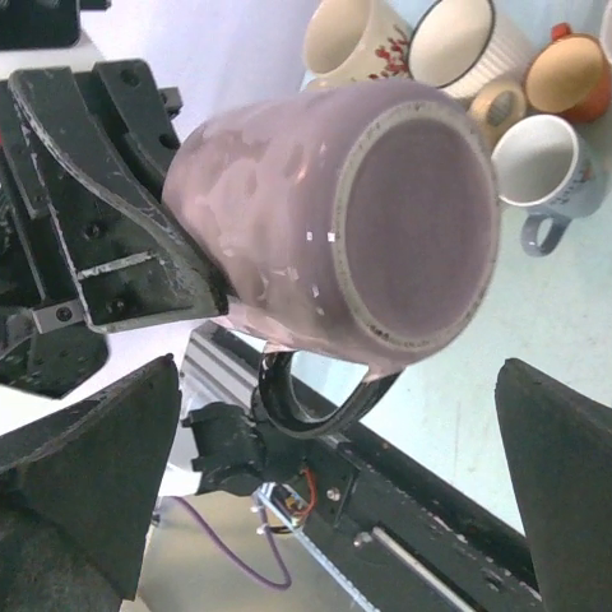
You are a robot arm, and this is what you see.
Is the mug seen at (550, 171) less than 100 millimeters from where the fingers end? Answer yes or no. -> no
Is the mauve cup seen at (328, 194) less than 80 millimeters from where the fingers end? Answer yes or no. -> yes
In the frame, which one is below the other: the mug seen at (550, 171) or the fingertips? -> the fingertips
